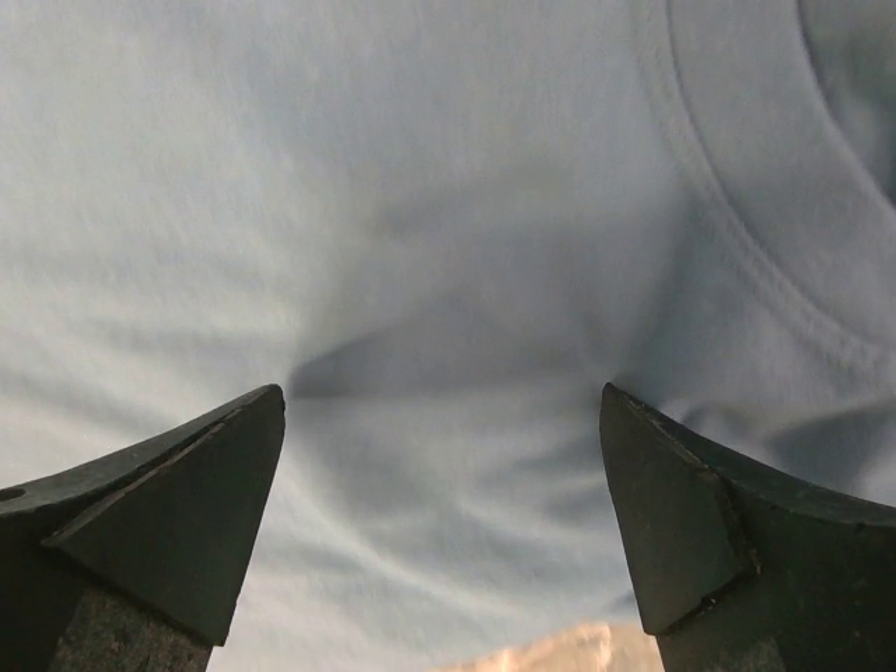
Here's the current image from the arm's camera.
> What is the projected distance from the fingertips to the t-shirt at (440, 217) along the approach direction?
around 29 mm
